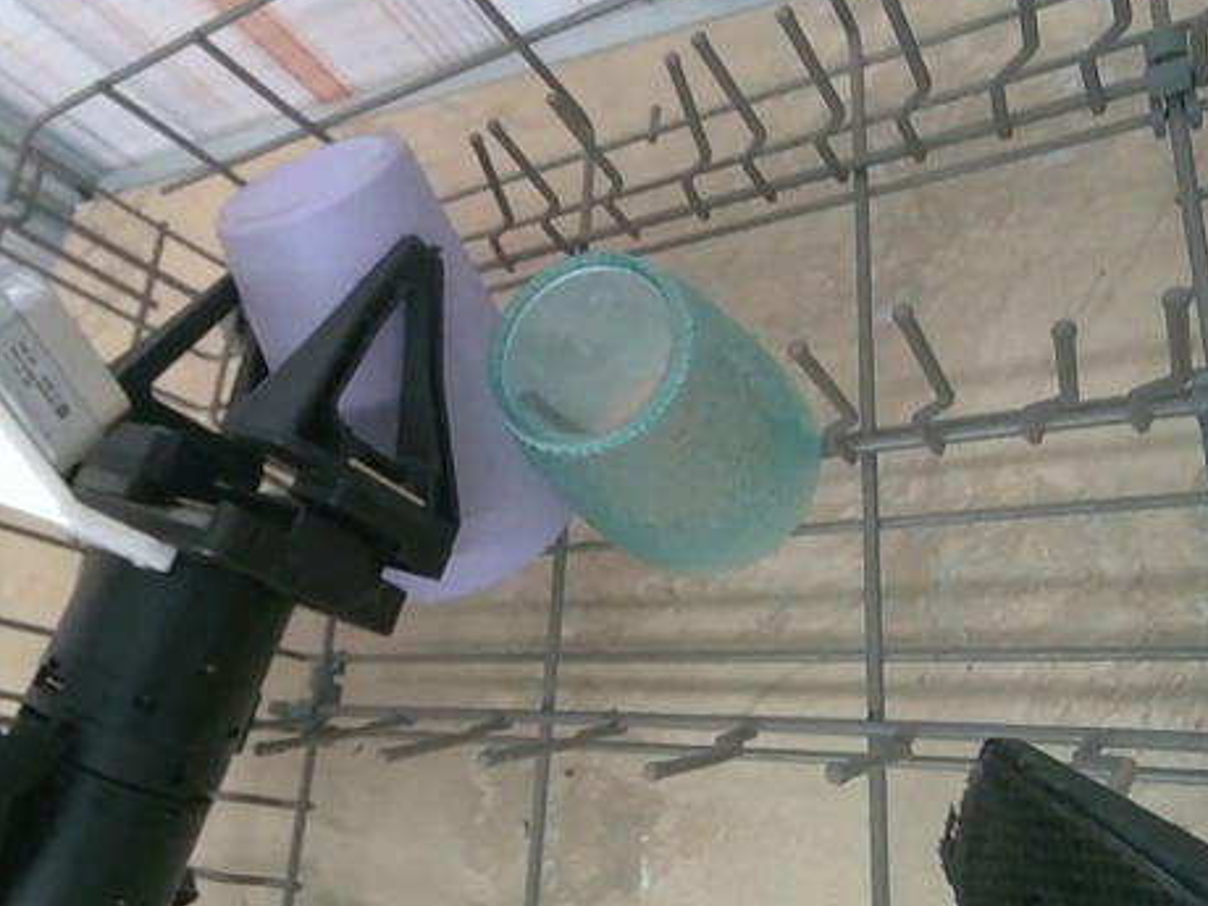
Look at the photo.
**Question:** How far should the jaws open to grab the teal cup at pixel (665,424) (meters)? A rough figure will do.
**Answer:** 0.06 meters

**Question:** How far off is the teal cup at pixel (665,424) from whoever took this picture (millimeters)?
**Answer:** 245 millimeters

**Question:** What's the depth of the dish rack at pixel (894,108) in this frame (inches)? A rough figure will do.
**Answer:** 15 inches

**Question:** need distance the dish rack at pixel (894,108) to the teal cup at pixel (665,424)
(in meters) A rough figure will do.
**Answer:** 0.22 meters

